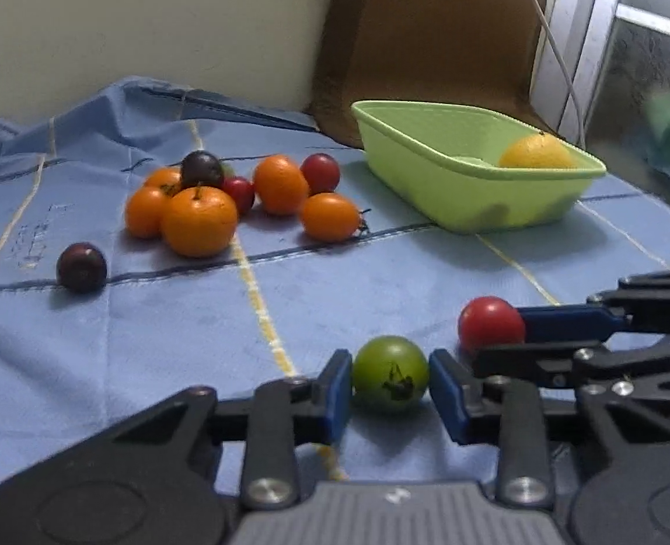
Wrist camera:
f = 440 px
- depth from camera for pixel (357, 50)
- It's 0.457 m away.
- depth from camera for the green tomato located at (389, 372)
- It's 0.145 m away.
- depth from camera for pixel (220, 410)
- It's 0.097 m away.
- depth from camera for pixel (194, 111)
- It's 0.421 m away.
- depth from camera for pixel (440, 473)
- It's 0.137 m away.
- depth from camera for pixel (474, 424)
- It's 0.100 m away.
